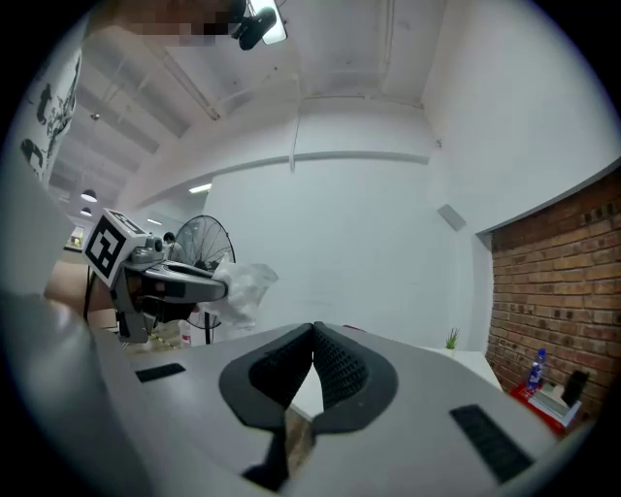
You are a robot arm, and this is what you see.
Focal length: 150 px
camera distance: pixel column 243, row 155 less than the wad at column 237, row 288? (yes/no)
No
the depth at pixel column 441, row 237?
Approximately 101.6cm
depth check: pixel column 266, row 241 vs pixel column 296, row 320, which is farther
Pixel column 266, row 241
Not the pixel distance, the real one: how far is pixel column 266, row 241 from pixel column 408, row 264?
Approximately 122.5cm
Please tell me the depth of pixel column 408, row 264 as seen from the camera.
Approximately 104.1cm
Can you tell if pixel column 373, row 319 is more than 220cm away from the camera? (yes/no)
No
